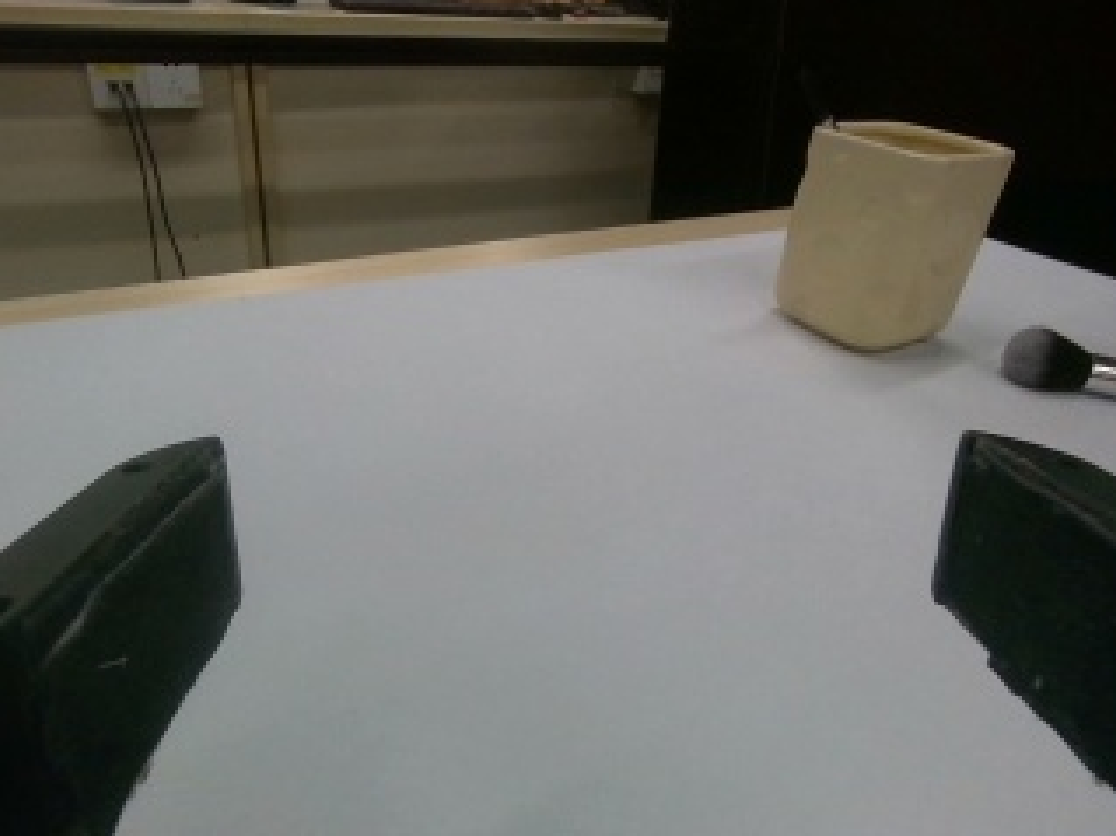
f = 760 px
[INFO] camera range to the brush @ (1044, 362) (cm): 39
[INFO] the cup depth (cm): 37
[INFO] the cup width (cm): 10
